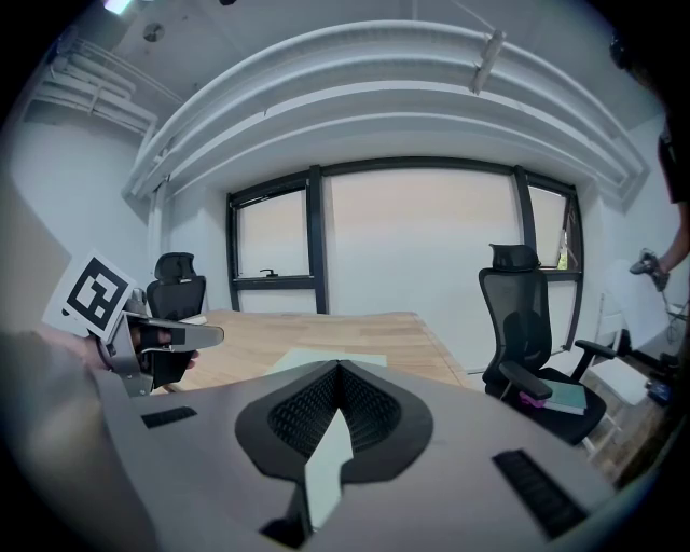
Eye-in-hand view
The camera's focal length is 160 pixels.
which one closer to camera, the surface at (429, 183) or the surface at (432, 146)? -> The surface at (432, 146).
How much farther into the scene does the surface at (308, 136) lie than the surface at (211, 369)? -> Approximately 468 mm.
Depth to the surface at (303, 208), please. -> Approximately 1137 mm.
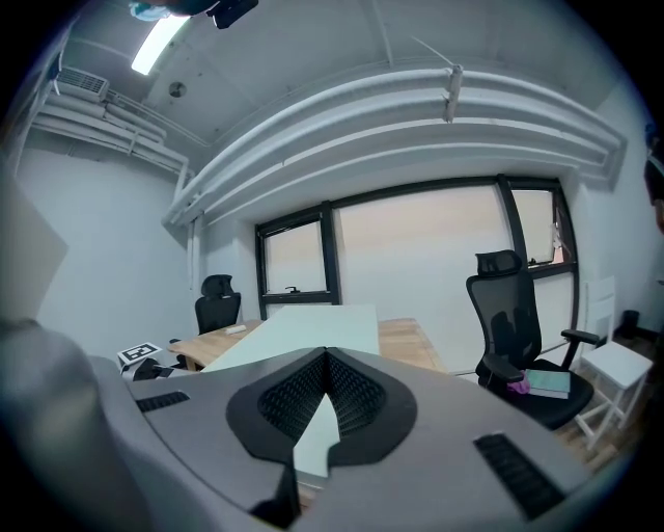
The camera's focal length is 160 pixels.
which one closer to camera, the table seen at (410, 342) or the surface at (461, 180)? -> The table seen at (410, 342).
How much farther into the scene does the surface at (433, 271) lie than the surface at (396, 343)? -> Approximately 518 mm.
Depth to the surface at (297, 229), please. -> Approximately 1507 mm.
